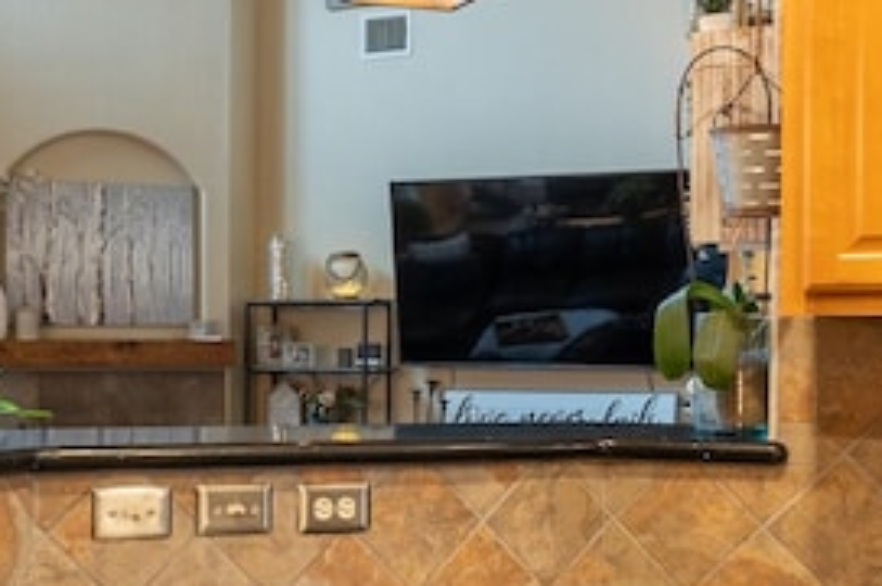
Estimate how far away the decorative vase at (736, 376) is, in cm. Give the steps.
Endpoints: (730, 305), (730, 430)
True size ≈ 20.1 cm
Size in the image = 430 - 305 = 125 px
Focal length ≈ 1330 px
Distance from the camera = focal length × true size / size in the image = 1330 × 20.1 / 125 = 213.9 cm
